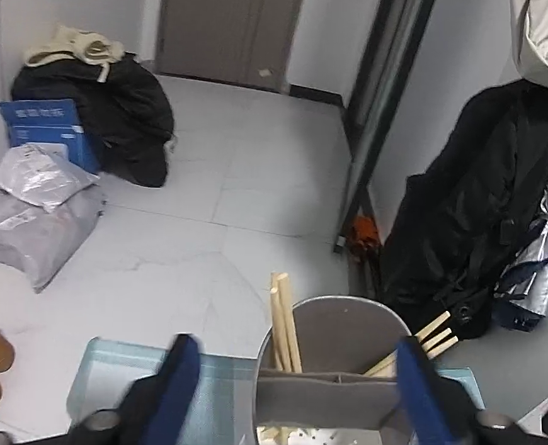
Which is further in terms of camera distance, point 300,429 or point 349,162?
point 349,162

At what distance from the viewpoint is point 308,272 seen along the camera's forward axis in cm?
114.0

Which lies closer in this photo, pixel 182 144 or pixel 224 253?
pixel 224 253

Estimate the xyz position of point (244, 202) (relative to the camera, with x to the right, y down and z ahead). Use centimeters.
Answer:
(-10.5, -6.9, 136.3)

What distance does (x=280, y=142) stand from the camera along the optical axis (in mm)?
1814

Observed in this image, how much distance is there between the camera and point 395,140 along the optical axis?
3.909ft

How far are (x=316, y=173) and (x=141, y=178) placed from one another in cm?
72.4

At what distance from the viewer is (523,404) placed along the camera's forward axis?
1.414 feet

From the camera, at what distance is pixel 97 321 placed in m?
0.855

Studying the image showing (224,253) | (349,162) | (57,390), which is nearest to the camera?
(57,390)

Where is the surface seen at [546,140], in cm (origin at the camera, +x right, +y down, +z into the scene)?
(33.8, -10.9, 39.2)

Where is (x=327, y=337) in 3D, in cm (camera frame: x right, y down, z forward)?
(3.5, 7.6, 24.8)

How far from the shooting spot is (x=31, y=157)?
0.998 meters

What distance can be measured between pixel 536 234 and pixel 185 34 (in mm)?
2345

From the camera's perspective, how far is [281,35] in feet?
7.198

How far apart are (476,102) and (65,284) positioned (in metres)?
1.008

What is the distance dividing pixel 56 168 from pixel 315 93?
5.798 ft

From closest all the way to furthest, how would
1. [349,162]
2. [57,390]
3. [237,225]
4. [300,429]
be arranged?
[300,429] < [57,390] < [237,225] < [349,162]

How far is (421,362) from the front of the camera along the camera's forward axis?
10.1 centimetres

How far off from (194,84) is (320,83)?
0.788m

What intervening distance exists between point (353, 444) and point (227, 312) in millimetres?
753

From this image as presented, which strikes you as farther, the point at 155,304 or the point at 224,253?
the point at 224,253

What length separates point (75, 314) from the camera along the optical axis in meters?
0.856
